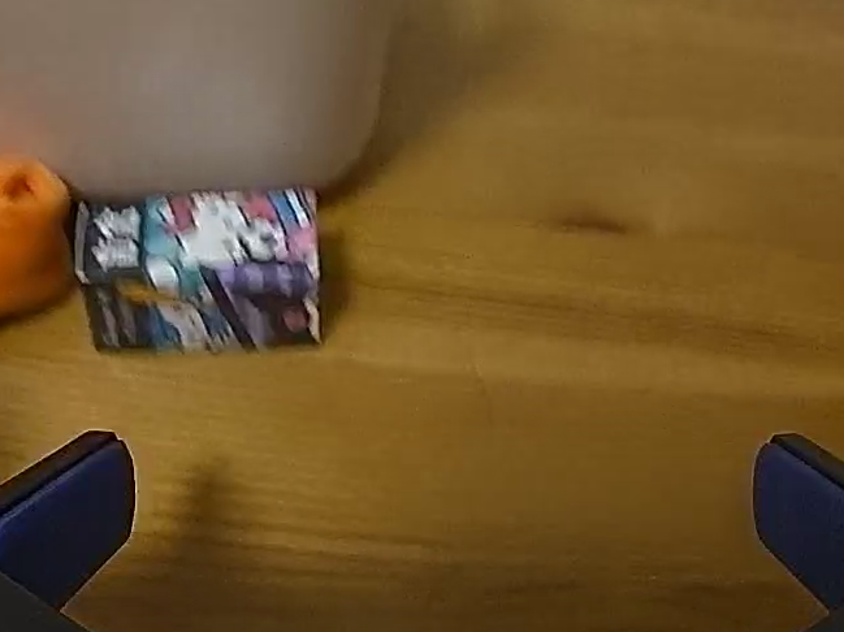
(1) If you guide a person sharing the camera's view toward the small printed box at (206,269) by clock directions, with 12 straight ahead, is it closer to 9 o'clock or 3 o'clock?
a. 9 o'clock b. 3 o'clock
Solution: a
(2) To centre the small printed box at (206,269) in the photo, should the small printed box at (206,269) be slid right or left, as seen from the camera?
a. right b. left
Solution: a
